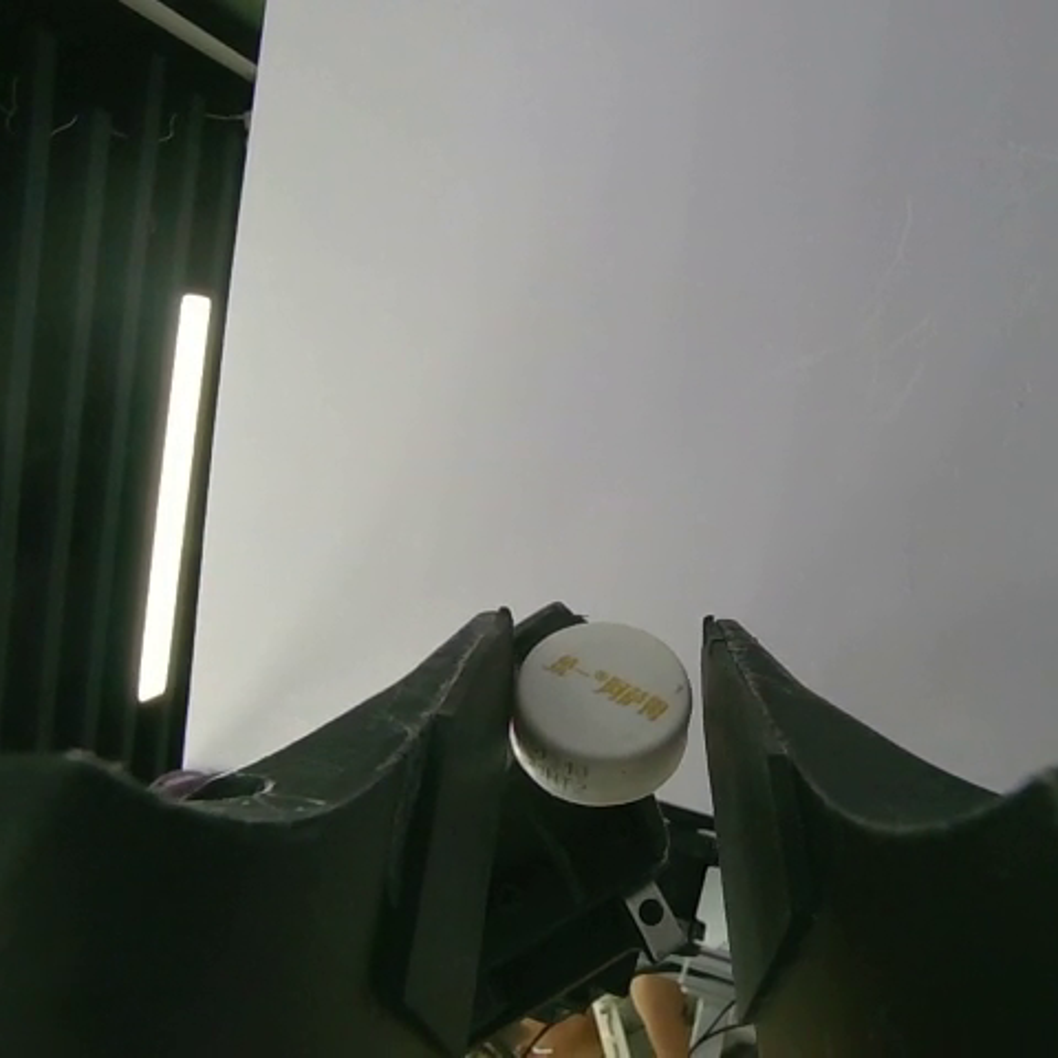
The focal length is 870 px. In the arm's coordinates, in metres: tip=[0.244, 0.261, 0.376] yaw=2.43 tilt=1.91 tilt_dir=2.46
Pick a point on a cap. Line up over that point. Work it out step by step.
Cap: at (602, 706)
Spot straight below the gripper: (604, 632)
Gap right in the picture ≈ -0.013 m
Gap up in the picture ≈ 0.001 m
Picture right, in the arm's axes = (cos(yaw), sin(yaw)) = (cos(2.43), sin(2.43)) = (-0.757, 0.653)
Picture up, in the arm's axes = (-sin(yaw), cos(yaw)) = (-0.653, -0.757)
Move = gap right · picture right + gap up · picture up = -0.013 · (-0.757, 0.653) + 0.001 · (-0.653, -0.757) = (0.009, -0.009) m
Target = tip + move = (0.244, 0.261) + (0.009, -0.009) = (0.253, 0.252) m
Distance to move = √(0.009² + (-0.009)²) = 0.013 m
Lined up already (within 0.02 m)? 0.013 < 0.02, so yes
